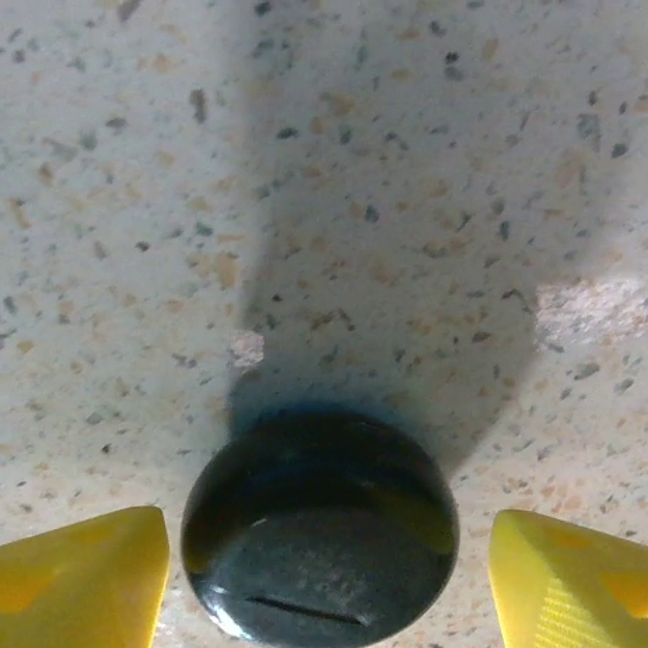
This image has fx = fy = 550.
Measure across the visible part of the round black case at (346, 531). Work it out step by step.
Actual span ≈ 4.4 cm
Edges: (182, 531), (458, 531)
Apparent span = 458 − 182 = 276 px
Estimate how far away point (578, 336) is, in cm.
9.2
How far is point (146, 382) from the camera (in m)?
0.097
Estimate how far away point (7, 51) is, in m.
0.073
